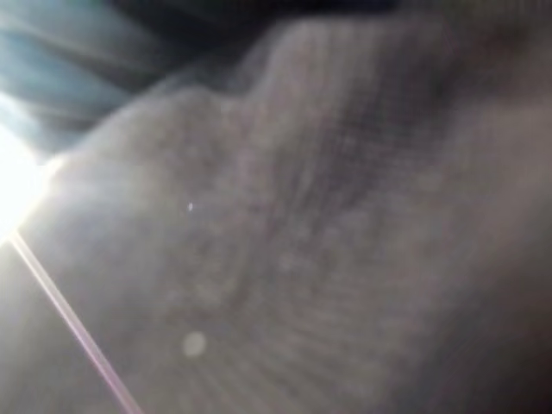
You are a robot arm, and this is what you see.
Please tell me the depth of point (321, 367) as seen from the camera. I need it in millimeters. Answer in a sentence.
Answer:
Point (321, 367) sits 110 mm from the camera.
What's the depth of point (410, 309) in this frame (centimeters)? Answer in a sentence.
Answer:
From where the picture was taken, point (410, 309) is about 11.4 cm away.
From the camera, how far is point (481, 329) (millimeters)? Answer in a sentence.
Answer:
In camera coordinates, point (481, 329) has a depth of 102 mm.
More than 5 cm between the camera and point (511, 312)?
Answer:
Yes.
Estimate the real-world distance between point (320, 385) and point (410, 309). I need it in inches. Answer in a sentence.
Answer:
The actual distance between point (320, 385) and point (410, 309) is close to 1.9 in.
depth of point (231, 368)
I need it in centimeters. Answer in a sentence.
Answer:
Point (231, 368) is at a depth of 11.6 cm.
